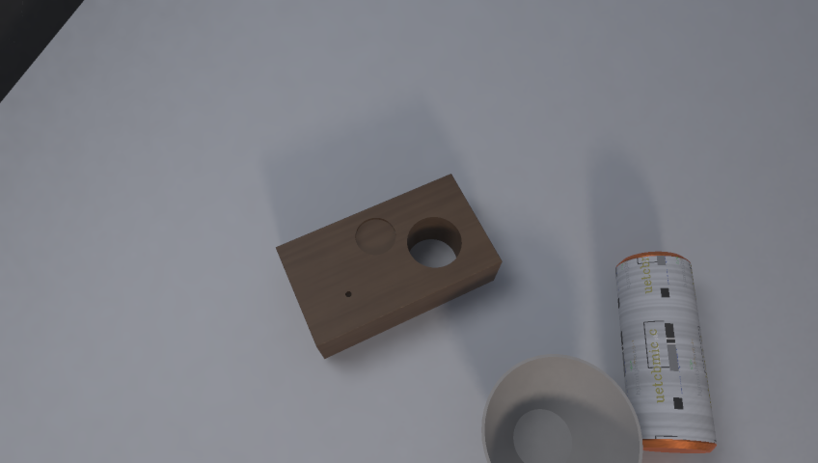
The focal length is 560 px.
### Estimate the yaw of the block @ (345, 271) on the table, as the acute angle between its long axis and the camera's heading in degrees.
about 63 deg

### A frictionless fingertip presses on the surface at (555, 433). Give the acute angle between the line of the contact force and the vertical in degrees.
about 0 deg

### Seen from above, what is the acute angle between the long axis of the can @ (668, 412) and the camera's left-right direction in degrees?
about 86 deg

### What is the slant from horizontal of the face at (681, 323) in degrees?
about 9 deg

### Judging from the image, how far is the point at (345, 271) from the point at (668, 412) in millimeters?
about 234 millimeters

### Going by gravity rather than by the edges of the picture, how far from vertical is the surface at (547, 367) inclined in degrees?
about 26 deg

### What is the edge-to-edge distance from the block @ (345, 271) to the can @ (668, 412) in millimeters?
about 90 millimeters

